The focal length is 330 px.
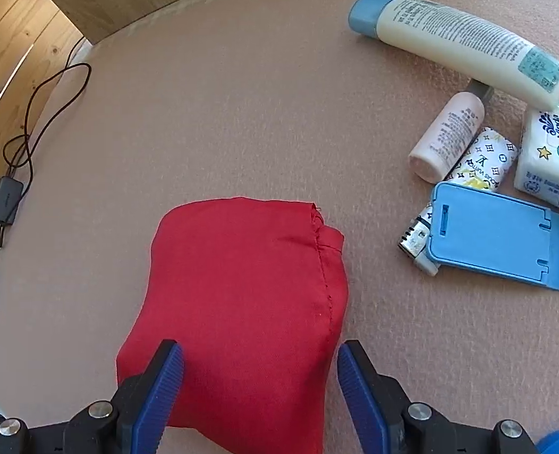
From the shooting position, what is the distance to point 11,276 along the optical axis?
31.1cm

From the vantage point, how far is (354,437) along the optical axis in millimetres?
125

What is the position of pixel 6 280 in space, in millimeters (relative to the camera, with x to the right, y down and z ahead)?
(-360, 60, 318)

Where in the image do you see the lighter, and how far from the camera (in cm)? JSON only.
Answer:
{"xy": [417, 240], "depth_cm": 13.6}

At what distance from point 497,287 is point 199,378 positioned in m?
0.133

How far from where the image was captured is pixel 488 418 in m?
0.104

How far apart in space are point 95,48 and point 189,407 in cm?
56.1

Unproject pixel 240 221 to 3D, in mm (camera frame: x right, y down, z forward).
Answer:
(-17, -2, 143)

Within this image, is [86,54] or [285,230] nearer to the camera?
[285,230]

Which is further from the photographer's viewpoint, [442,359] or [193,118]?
[193,118]

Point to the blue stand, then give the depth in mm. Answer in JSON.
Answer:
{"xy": [505, 238], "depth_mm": 119}

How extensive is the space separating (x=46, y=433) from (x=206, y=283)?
0.083 metres

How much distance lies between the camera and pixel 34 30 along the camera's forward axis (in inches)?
15.43

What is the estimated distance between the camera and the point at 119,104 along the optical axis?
30.5cm

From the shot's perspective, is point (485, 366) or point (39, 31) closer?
point (485, 366)

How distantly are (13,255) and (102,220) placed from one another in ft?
0.703

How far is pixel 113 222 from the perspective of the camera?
24.1 cm

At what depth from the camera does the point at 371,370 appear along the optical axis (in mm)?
90

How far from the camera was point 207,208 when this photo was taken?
0.154 meters
